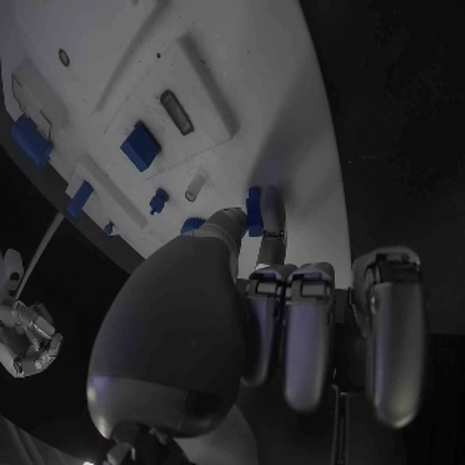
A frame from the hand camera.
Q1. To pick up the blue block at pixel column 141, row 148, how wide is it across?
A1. 0.020 m

